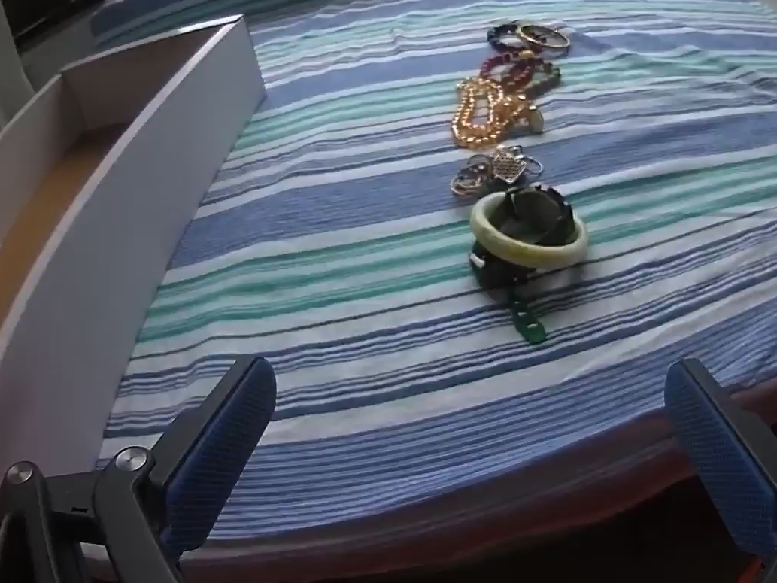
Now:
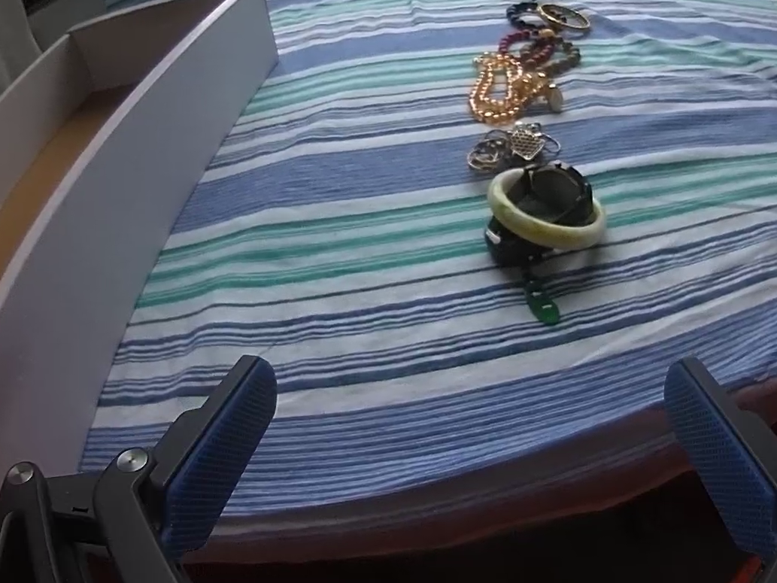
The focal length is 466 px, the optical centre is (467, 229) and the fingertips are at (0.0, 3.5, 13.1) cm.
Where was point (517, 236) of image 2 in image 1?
[501, 258]
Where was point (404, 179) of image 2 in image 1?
[391, 207]
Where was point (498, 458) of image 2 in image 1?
[490, 474]
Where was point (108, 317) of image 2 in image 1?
[110, 351]
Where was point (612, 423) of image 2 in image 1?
[600, 436]
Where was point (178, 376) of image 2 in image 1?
[179, 406]
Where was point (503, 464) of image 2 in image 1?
[495, 480]
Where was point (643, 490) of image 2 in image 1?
[637, 499]
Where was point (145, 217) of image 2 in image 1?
[142, 252]
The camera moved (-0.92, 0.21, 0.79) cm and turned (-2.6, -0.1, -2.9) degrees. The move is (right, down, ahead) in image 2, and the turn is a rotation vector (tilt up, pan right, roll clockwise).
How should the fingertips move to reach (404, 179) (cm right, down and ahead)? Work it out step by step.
In image 1: (391, 207)
Lens distortion: small
With the camera's turn undone = (391, 207) rotated by (2.6, 0.1, 2.9) degrees = (393, 182)
Shift in x = 393 − 404 = -11 px
Pixels from centre = 393 − 467 = -74 px
Depth = (focal length × move right − pixels from centre × move ahead) ÷ shift = (466 × (-0.92) − (-74) × 0.79) ÷ (-11) = (-428.72 − (-58.46)) ÷ (-11) = -370.26 ÷ (-11) = 33.7 cm
Right of the camera = (x − centre x) × depth ÷ focal length = (404 − 467) × 33.7 ÷ 466 = -4.6 cm
Down from the camera = (y − centre y) × depth ÷ focal length = (179 − 229) × 33.7 ÷ 466 = -3.6 cm
Offset = (right, down, depth) − fingertips = (-4.6, -3.6, 33.7) − (0.0, 3.5, 13.1) = (-4.6, -7.1, 20.6) cm
Between the fingers? no
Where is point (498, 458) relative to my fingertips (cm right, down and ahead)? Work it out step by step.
In image 1: (490, 474)
Lens distortion: too large to triangulate
Estimated depth ≈ 19.7 cm
Right of the camera ≈ 1.4 cm
Down from the camera ≈ 10.6 cm
Offset = (right, down, depth) − fingertips = (1.4, 10.6, 19.7) − (0.0, 3.5, 13.1) = (1.4, 7.1, 6.6) cm
Between the fingers? no
